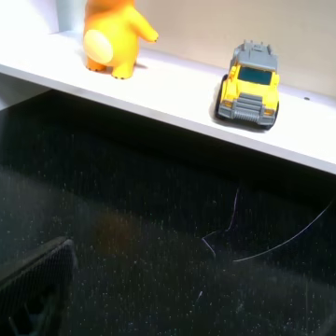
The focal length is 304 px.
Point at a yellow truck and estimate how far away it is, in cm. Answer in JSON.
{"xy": [250, 82], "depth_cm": 29.4}
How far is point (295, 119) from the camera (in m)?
0.36
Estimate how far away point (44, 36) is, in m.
0.47
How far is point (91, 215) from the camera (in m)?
0.31
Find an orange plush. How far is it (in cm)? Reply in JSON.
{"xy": [115, 37], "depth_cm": 34.3}
